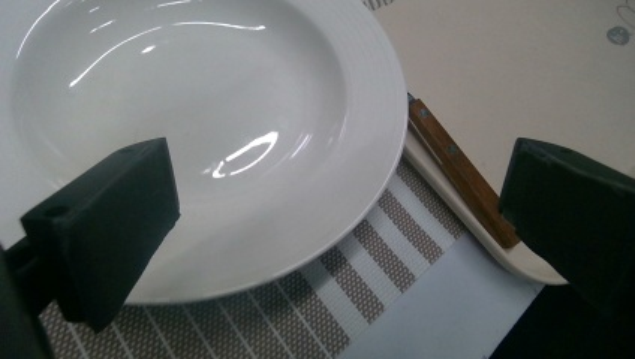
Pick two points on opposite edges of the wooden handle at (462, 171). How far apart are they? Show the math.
Real span ≈ 1.6 cm
Edge pixels: (450, 181), (472, 165)
Span in the image = sqrt((472 - 450)^2 + (181 - 165)^2) = 27 px
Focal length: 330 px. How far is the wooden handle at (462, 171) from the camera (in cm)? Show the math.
Distance = focal length * real span / span in the image = 330 * 1.6 / 27 = 19.6 cm
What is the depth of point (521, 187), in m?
0.080
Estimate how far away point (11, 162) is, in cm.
12.7
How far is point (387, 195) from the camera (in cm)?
18.5
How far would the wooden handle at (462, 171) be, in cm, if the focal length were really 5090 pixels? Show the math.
Distance = focal length * real span / span in the image = 5090 * 1.6 / 27 = 301.6 cm
